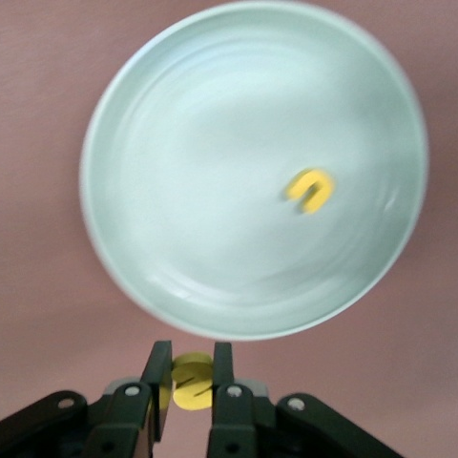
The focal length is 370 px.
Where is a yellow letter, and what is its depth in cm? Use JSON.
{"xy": [190, 383], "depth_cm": 15.4}
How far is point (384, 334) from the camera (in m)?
0.286
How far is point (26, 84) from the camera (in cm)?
20.9
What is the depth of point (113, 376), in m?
0.288
